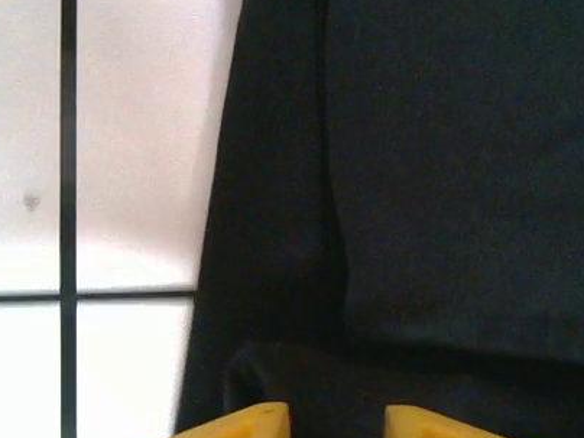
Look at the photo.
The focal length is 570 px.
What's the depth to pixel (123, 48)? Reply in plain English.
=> It's about 15.2 cm away.
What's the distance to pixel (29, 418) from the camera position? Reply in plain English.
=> Depth: 14.5 cm.
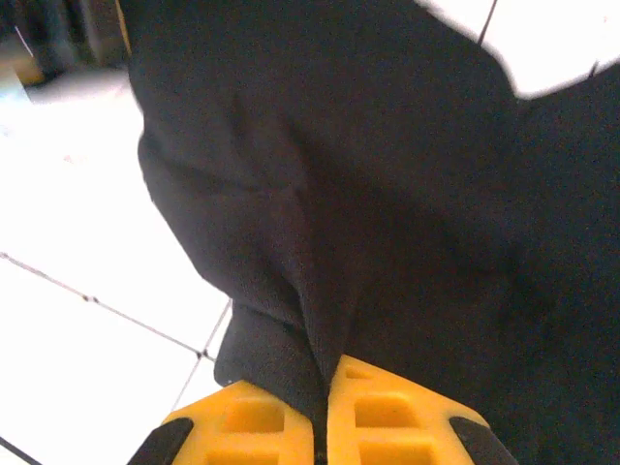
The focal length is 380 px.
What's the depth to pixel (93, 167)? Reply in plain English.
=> It's about 34.1 cm away.
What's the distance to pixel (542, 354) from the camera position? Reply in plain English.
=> Depth: 23.3 cm.
